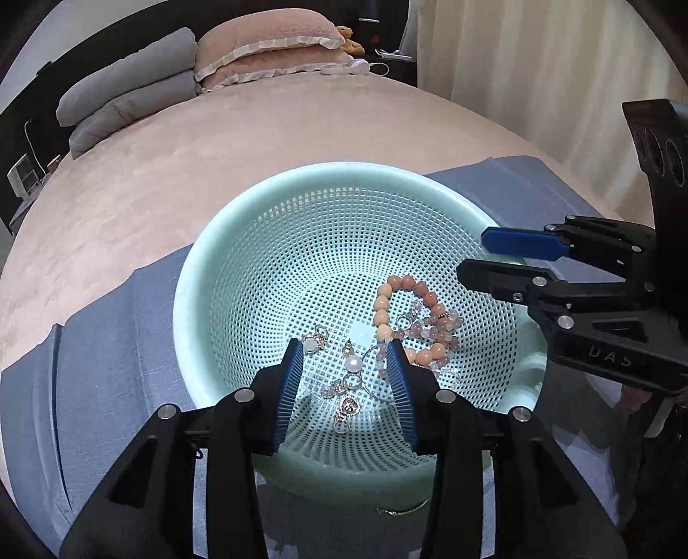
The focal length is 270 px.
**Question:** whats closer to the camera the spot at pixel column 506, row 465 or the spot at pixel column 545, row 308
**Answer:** the spot at pixel column 506, row 465

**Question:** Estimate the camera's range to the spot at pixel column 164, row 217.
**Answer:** 270 millimeters

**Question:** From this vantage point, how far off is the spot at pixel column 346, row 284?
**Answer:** 216 millimeters

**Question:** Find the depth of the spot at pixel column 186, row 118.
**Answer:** 534 millimeters

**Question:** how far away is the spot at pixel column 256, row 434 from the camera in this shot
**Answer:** 63 millimeters

